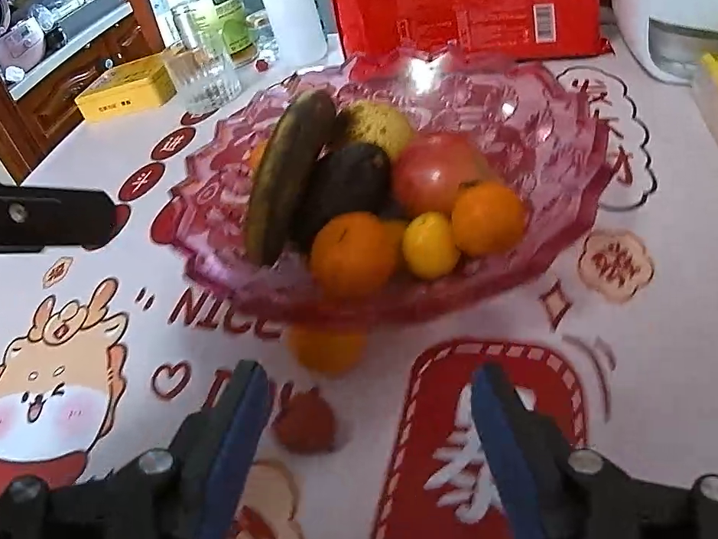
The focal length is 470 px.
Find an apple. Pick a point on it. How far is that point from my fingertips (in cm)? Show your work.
Where the fingertips would meet: pixel (372, 377), depth ≈ 12.9 cm
Apple: pixel (436, 165), depth ≈ 26.0 cm
Forward = object depth − fingertip depth = 26.0 − 12.9 = 13.1 cm
Right of the fingertips ≈ 3.7 cm
Down from the fingertips ≈ -8.3 cm
Distance = √(forward² + right² + down²) = √(13.1² + 3.7² + (-8.3)²) = 15.9 cm
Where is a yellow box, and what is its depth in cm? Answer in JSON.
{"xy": [135, 86], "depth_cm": 57.8}
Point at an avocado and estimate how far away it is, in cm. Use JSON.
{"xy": [352, 179], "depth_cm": 26.5}
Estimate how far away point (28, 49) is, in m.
1.109
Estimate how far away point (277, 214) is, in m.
0.248
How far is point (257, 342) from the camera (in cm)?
27.9
